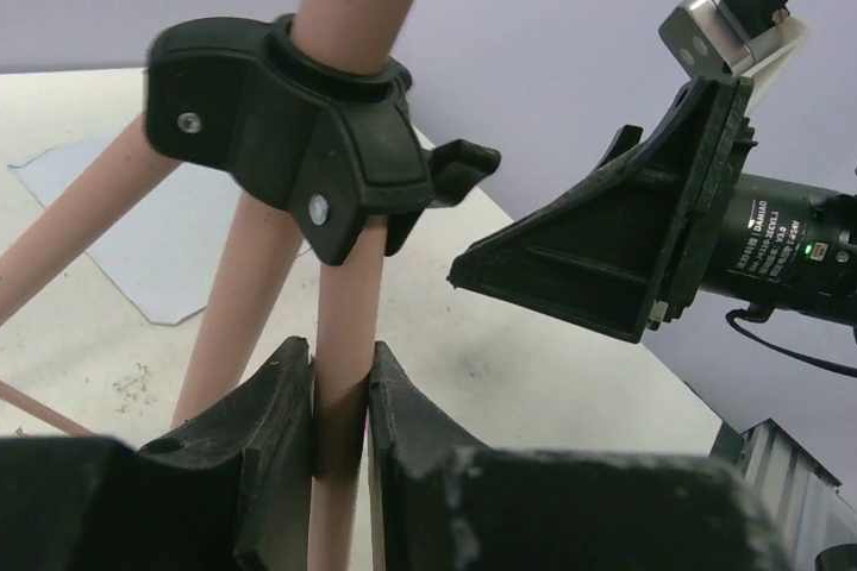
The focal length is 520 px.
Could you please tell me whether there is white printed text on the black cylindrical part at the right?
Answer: Yes, there is white printed text on it.
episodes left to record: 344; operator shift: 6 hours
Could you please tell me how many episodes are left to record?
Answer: 344 episodes
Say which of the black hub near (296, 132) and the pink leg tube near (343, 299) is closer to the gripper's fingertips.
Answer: pink leg tube
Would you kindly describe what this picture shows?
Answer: A black gripper holds a pinkish tube joined to other tubes by a black plastic connector, with another black robotic gripper at the right and a pale table behind.
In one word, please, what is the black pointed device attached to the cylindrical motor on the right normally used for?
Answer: Gripping
